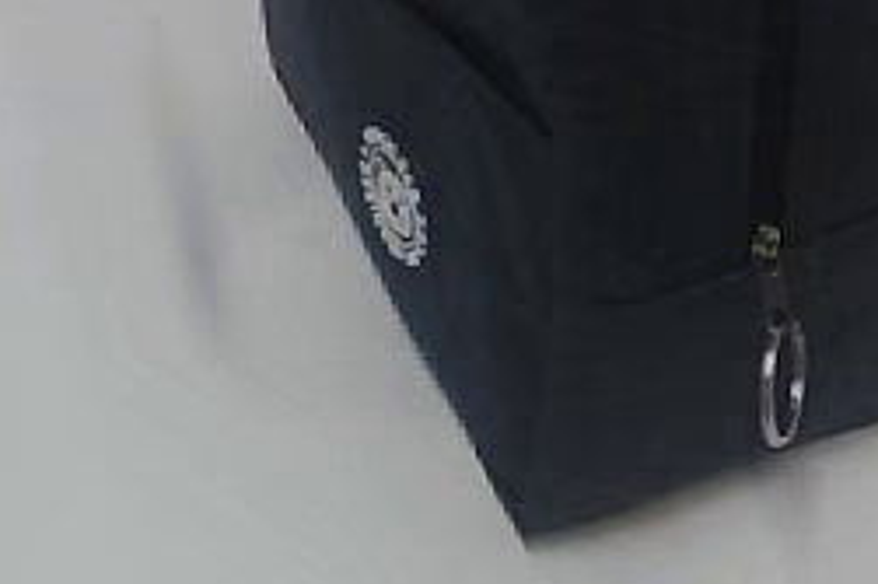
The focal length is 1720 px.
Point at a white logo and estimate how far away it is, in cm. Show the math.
Location: (386, 176)
Opposite edges: (370, 127), (417, 266)
Apparent size = sqrt((417 - 370)^2 + (266 - 127)^2) = 147 px
Actual size ≈ 3.8 cm
Distance = focal length * actual size / apparent size = 1720 * 3.8 / 147 = 44.5 cm
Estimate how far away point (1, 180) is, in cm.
55.0
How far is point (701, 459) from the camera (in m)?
0.451
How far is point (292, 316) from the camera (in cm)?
50.8
